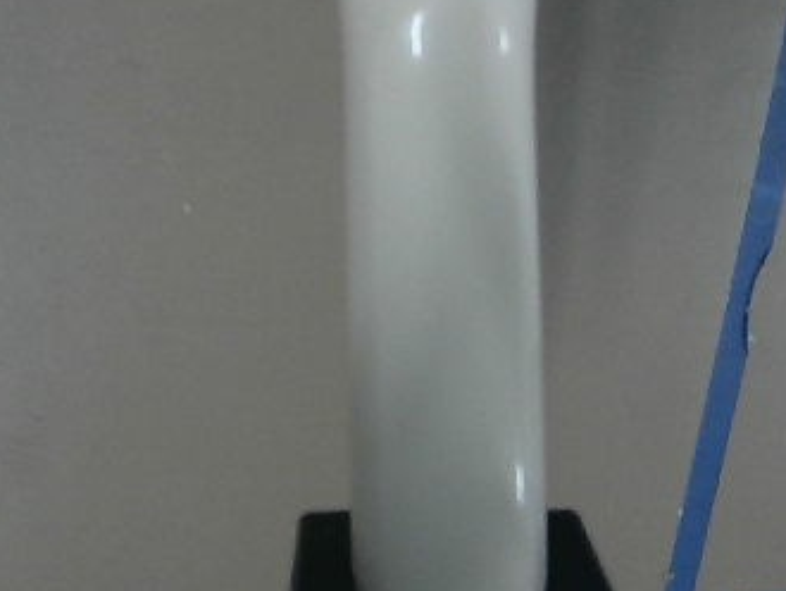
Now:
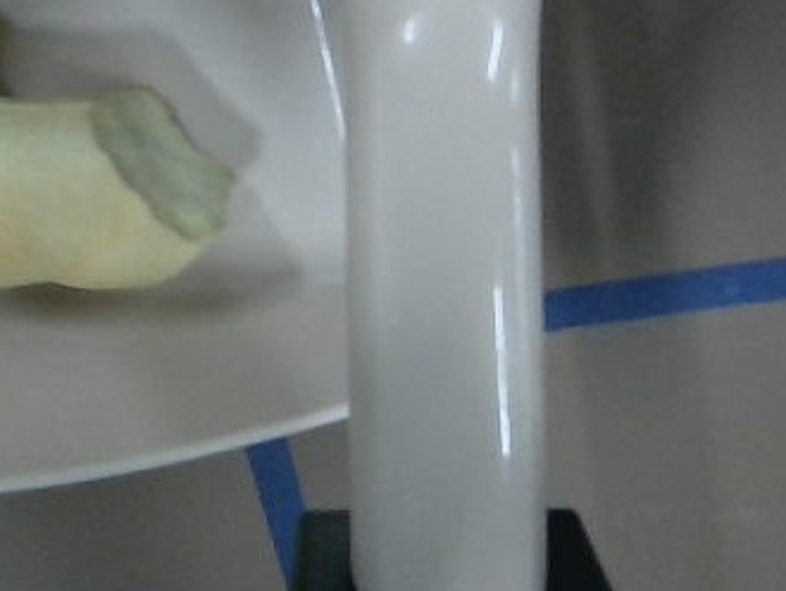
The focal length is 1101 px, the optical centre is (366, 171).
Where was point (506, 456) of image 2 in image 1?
moved
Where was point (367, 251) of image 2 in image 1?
moved
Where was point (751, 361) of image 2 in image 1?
out of view
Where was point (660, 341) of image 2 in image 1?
out of view
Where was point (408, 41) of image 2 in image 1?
moved
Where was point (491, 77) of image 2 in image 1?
moved
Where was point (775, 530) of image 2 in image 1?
out of view
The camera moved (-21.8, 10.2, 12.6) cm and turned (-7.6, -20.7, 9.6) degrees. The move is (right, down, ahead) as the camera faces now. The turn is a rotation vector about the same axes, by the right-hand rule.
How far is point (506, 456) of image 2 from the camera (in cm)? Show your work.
In image 1: it moved, so can't triangulate
Depth by eye ≈ 13.4 cm
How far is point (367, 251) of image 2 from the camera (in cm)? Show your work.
In image 1: it moved, so can't triangulate
Depth by eye ≈ 13.5 cm
